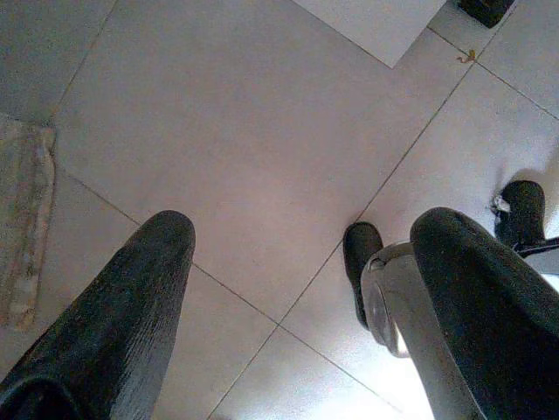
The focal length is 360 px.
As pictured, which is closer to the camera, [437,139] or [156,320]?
[156,320]

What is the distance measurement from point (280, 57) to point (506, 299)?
0.603m

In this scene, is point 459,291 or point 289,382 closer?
point 459,291

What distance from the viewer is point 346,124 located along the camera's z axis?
1.958ft

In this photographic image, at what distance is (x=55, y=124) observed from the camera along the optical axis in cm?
65.4

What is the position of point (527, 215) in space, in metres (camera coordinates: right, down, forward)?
(0.389, 0.009, 0.562)

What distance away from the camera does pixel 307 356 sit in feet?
2.069

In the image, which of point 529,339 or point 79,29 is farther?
point 79,29

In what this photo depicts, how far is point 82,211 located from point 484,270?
0.711m

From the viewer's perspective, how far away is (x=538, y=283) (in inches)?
2.64

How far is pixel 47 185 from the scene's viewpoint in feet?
2.159

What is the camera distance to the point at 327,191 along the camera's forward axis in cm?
60.8

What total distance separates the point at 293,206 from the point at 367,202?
0.414 feet

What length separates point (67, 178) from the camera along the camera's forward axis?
656mm

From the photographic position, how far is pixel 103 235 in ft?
2.138

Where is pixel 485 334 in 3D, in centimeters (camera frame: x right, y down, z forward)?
(4.1, 2.5, 7.1)

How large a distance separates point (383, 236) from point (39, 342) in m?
0.588
